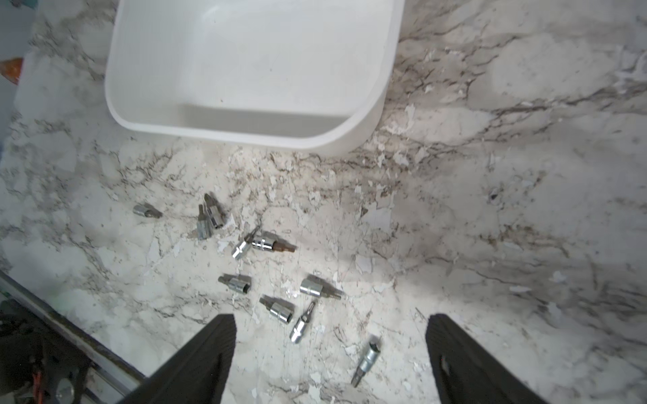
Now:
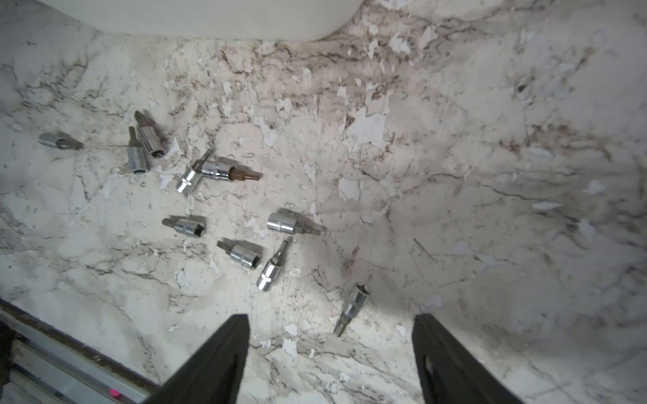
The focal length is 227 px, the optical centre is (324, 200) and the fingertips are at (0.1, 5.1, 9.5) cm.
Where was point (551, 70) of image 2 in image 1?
[515, 184]
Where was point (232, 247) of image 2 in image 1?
[271, 304]
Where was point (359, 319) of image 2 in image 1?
[372, 373]
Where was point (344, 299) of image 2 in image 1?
[360, 354]
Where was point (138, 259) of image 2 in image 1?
[196, 306]
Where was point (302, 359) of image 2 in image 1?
out of view
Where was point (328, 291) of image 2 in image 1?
[346, 346]
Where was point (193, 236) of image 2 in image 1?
[242, 292]
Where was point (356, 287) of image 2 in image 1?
[369, 345]
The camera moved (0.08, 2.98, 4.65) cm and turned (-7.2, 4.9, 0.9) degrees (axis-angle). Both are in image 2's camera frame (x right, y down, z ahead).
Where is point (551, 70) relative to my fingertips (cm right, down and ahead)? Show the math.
Same point in image 1: (515, 184)
Lens distortion: small
Corrected for the turn = (515, 184) rotated by (7.2, -4.9, -0.9) degrees = (486, 154)
Shift in y = 154 - 70 = 84 px
Pixels from centre = 154 - 200 = -46 px
Depth = (focal length * move down - pixels from centre * move ahead) / shift = (227 * 2.98 - (-46) * 4.65) / 84 = (676.46 - (-213.9)) / 84 = 890.36 / 84 = 10.6 cm
Right of the camera ~ 10.6 cm
Down from the camera ~ -5.7 cm
Offset = (right, down, depth) - fingertips = (10.6, -5.7, 10.6) - (0.1, 5.1, 9.5) = (10.5, -10.8, 1.1) cm
Between the fingers? no
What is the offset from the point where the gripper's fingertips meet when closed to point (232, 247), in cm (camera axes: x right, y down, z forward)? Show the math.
Same point in image 1: (271, 304)
Lens distortion: small, but non-square pixels can throw off triangulation
Depth by eye ~ 15.3 cm
Right of the camera ~ -6.2 cm
Down from the camera ~ 3.0 cm
Offset = (right, down, depth) - fingertips = (-6.2, 3.0, 15.3) - (0.1, 5.1, 9.5) = (-6.3, -2.1, 5.8) cm
Between the fingers? no
